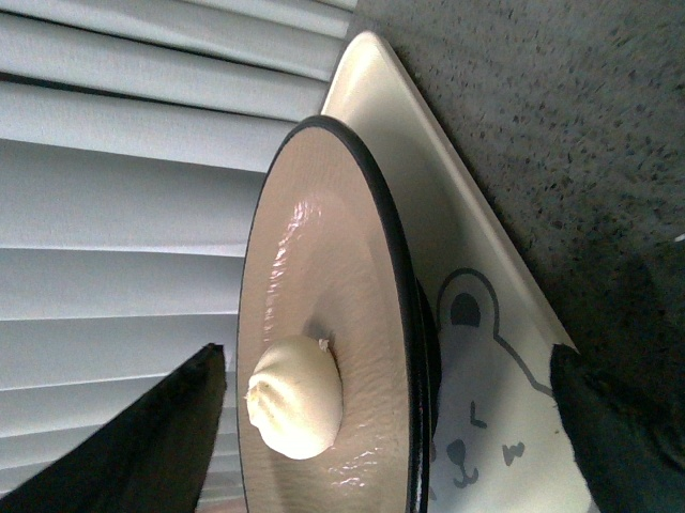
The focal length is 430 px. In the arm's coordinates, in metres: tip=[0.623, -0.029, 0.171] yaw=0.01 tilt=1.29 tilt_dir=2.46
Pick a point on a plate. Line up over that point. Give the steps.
Plate: pixel (329, 275)
Spot straight below the gripper: (406, 356)
Gap right in the picture ≈ -0.113 m
Gap up in the picture ≈ 0.031 m
Picture right, in the arm's axes = (cos(yaw), sin(yaw)) = (cos(0.01), sin(0.01)) = (1.000, 0.010)
Picture up, in the arm's axes = (-sin(yaw), cos(yaw)) = (-0.010, 1.000)
Move = gap right × picture right + gap up × picture up = -0.113 × (1.000, 0.010) + 0.031 × (-0.010, 1.000) = (-0.113, 0.030) m
Goal = tip + move = (0.623, -0.029) + (-0.113, 0.030) = (0.510, 0.001) m
Distance to move = √((-0.113)² + 0.030²) = 0.117 m
Lined up to begin with (within 0.02 m)? 0.117 ≥ 0.02, so no
